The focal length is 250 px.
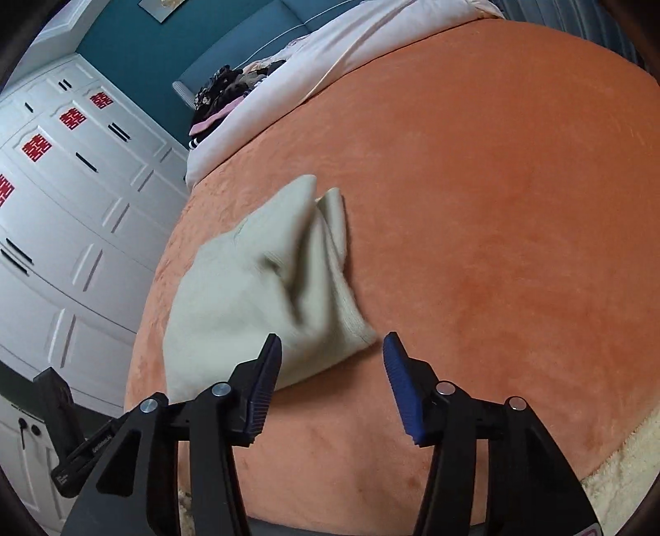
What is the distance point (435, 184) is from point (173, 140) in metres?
2.34

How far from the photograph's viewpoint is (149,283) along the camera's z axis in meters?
1.22

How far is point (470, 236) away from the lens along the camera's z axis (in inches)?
7.73

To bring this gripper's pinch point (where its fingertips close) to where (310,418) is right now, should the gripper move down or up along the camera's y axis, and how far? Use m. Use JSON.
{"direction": "down", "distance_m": 0.086}

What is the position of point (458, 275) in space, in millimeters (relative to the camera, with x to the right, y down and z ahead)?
(104, -1, 187)

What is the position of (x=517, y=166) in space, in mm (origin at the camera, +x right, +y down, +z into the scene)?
(196, -116, 194)

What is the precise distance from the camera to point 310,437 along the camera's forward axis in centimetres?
18.6

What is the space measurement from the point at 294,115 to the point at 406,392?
86.0cm

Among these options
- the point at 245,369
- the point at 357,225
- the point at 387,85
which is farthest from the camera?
the point at 387,85

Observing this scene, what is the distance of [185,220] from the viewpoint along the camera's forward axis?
0.77 m

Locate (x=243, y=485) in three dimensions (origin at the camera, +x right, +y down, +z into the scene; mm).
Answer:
(-91, 220, 189)

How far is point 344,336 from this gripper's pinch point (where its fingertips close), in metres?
0.07

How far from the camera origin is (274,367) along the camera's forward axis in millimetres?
100

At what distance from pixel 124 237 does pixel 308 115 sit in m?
1.28

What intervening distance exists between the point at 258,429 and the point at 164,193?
6.466ft

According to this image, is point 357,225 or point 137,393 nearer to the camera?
point 357,225

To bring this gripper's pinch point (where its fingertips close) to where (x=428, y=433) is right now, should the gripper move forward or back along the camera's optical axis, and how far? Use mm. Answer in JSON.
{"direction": "back", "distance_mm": 69}

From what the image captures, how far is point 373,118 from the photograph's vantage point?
405 mm

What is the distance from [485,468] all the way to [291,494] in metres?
0.16

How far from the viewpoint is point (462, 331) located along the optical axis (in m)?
0.17

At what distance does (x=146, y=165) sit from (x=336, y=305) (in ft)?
6.53

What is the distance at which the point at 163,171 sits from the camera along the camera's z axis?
1530mm

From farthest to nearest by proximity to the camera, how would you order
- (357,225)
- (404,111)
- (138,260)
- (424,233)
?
(138,260), (404,111), (357,225), (424,233)

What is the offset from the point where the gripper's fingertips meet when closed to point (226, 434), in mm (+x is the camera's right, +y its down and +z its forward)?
(-31, 9, -70)

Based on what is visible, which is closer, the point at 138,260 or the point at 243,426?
the point at 243,426

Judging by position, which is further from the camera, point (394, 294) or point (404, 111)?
point (404, 111)

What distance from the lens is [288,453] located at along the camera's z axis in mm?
187
